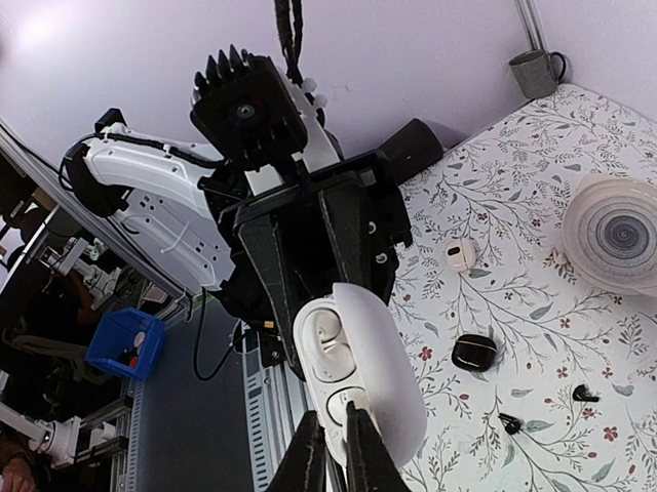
Input: How far away does pixel column 557, row 260 sit from the point where this was shot?
Output: Maybe 15.5 in.
Input: Estimate the camera's range to pixel column 368, row 302.
Output: Around 4.5 in.
Input: Could you estimate how far pixel column 607, row 289 is from the camera?
Output: 12.7 in, roughly.
Input: Who's closer to the camera, pixel column 326, row 301 or pixel column 410, row 475?
Output: The nearer one is pixel column 326, row 301.
Input: Which sits closer to the camera, pixel column 351, row 115 or pixel column 479, row 200, in this frame?
Output: That would be pixel column 479, row 200.
